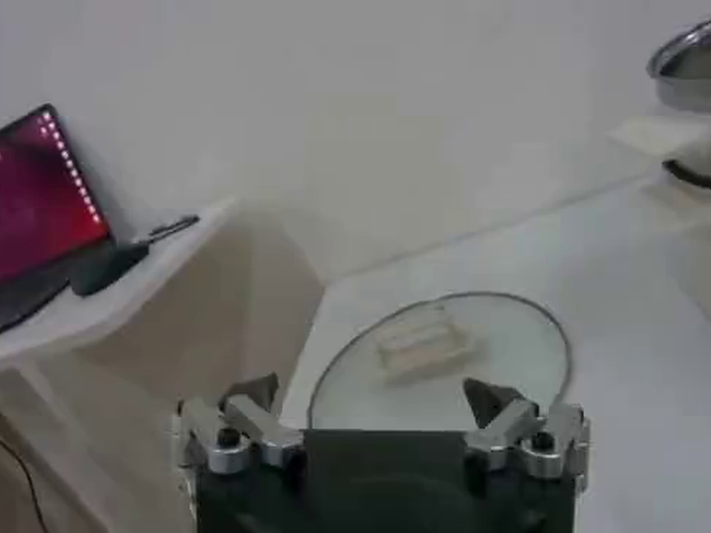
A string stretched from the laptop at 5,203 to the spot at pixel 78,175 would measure 17 centimetres.
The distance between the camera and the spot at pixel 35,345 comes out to 49 centimetres.
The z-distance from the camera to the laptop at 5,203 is 86 centimetres.
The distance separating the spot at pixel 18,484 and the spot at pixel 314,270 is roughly 98 centimetres.
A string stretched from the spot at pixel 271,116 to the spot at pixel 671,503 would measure 68 centimetres.
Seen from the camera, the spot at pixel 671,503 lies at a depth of 31 centimetres.
